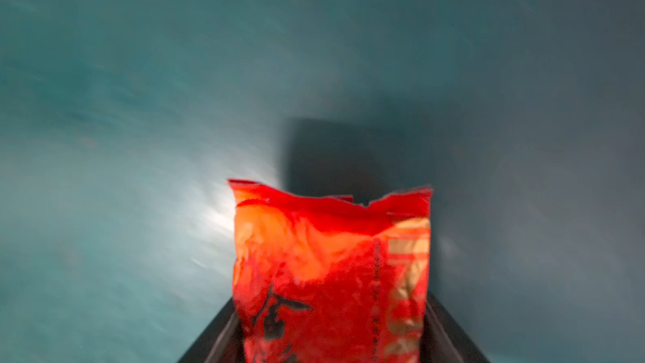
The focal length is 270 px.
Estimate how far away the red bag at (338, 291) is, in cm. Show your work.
Real span ≈ 5.2 cm
Opposite edges: (233, 291), (426, 291)
Apparent span = 426 − 233 = 193 px
Distance from the camera = focal length × real span / apparent span = 270 × 5.2 / 193 = 7.3 cm
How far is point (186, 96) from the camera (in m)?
0.098
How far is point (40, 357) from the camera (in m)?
0.128
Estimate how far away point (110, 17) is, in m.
0.096
